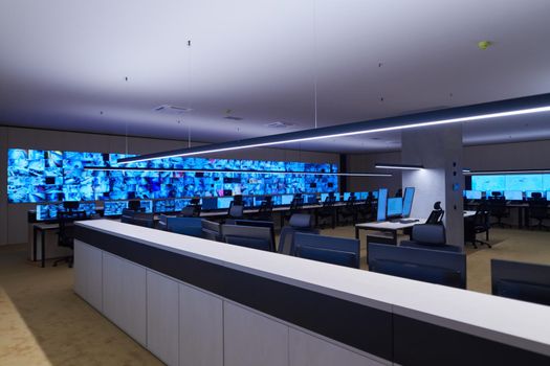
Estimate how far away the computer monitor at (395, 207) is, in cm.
675.4
